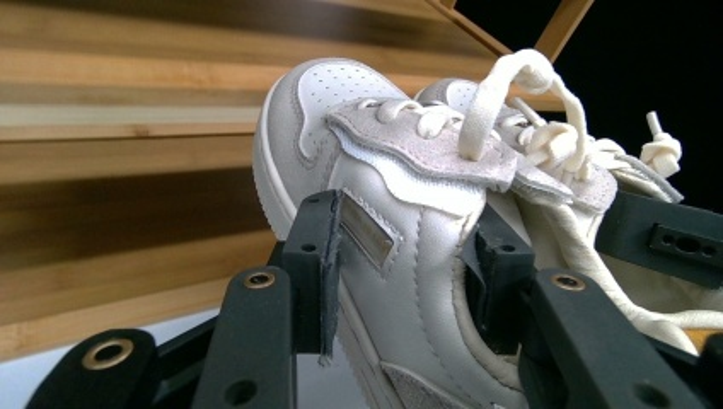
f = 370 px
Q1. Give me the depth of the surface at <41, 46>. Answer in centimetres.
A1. Looks like 14 centimetres.

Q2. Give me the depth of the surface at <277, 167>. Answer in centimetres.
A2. Looks like 14 centimetres.

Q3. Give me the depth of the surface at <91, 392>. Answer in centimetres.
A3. Looks like 5 centimetres.

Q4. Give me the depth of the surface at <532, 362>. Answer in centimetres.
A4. Looks like 7 centimetres.

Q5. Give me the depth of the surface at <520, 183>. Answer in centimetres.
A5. Looks like 9 centimetres.

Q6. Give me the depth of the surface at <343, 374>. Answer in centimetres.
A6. Looks like 28 centimetres.

